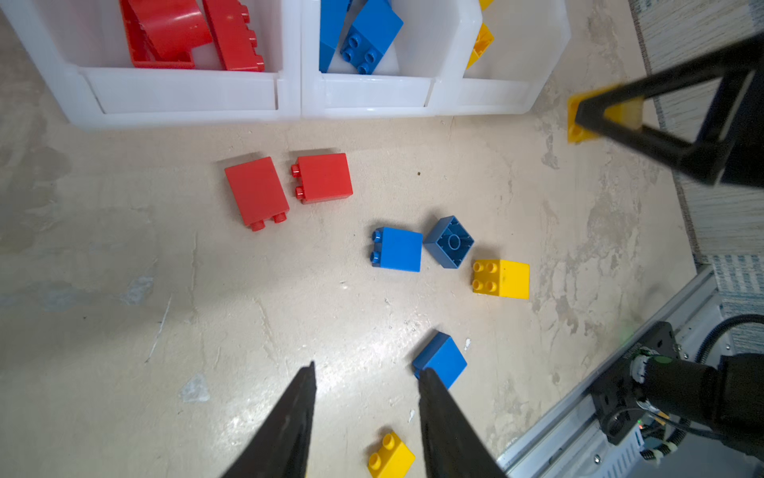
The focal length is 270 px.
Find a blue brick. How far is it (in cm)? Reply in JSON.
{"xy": [396, 253], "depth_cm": 22.2}
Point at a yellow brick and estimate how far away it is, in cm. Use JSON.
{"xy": [624, 113], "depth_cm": 18.1}
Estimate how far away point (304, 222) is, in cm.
21.2
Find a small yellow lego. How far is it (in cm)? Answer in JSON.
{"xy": [502, 277], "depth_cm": 24.4}
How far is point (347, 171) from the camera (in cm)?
21.3
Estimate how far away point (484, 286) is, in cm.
25.6
